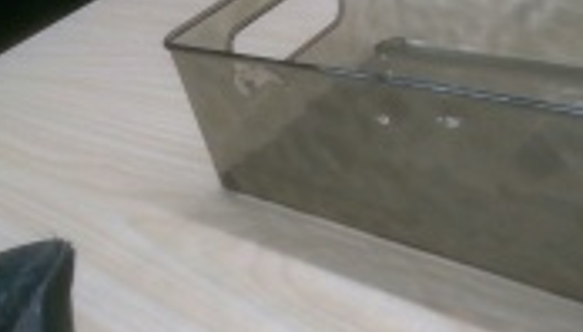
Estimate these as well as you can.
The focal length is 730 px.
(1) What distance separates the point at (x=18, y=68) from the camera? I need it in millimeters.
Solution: Depth: 544 millimeters.
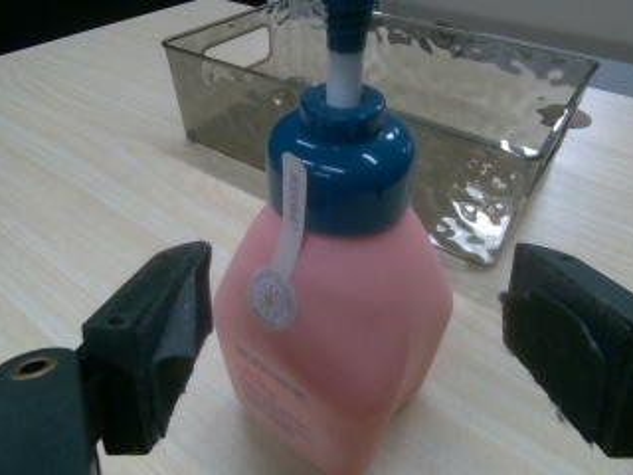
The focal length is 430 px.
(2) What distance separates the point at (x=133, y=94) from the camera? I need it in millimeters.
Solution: Depth: 414 millimeters.
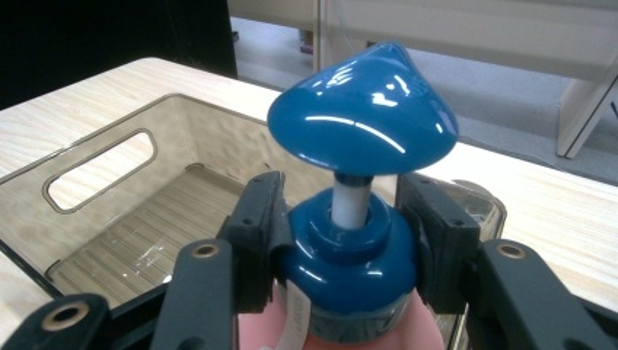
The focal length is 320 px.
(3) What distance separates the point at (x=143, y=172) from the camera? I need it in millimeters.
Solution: Depth: 269 millimeters.
